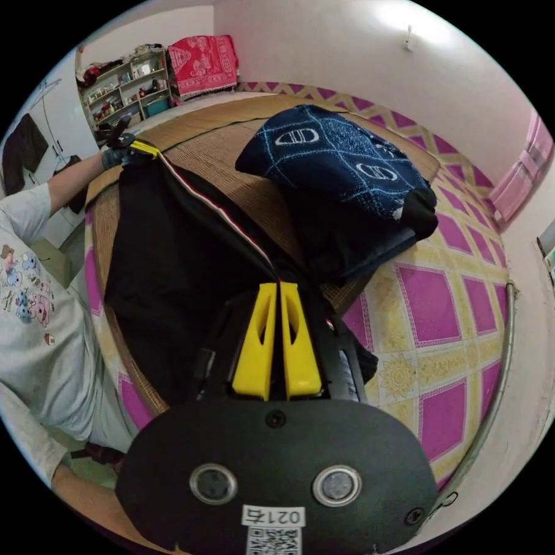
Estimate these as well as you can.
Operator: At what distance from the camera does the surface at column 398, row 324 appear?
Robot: 28.6 cm
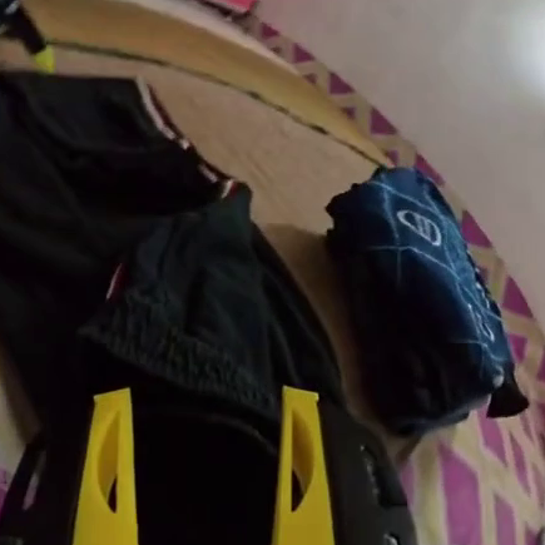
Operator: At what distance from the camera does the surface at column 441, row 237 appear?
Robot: 55.6 cm
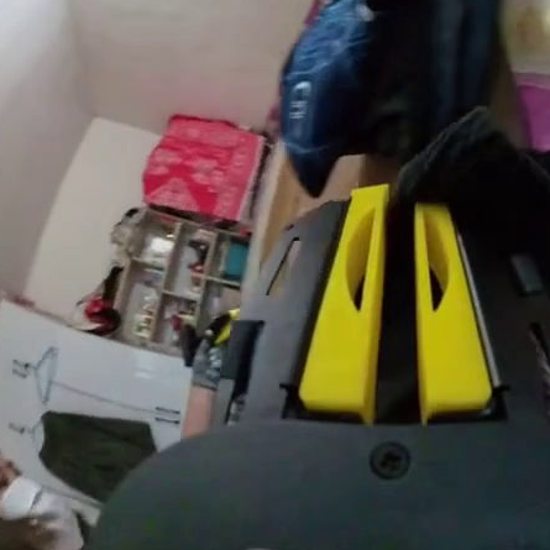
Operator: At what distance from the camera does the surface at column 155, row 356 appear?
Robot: 292.0 cm
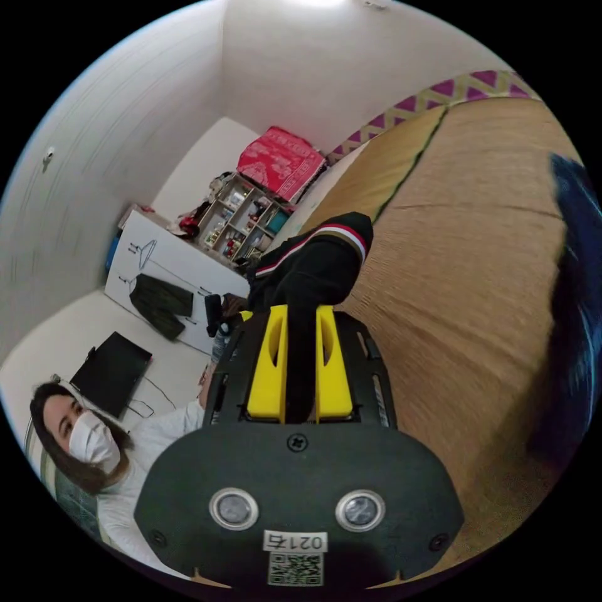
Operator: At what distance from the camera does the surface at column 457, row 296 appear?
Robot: 23.0 cm
